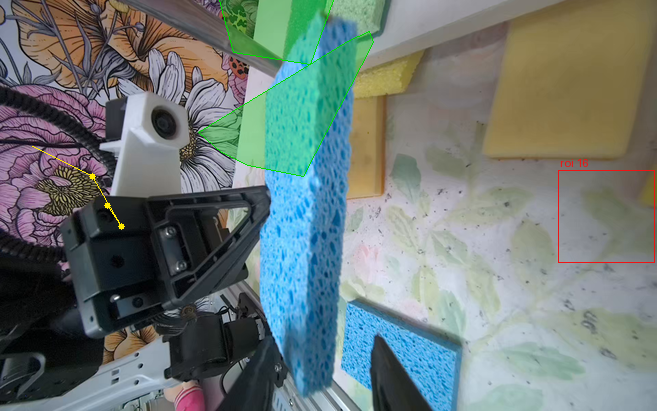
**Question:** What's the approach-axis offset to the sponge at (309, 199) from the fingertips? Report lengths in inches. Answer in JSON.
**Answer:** {"estimate_in": 0.5}

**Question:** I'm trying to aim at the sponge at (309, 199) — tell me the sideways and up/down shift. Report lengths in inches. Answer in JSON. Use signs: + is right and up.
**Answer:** {"right_in": -0.1, "up_in": 2.2}

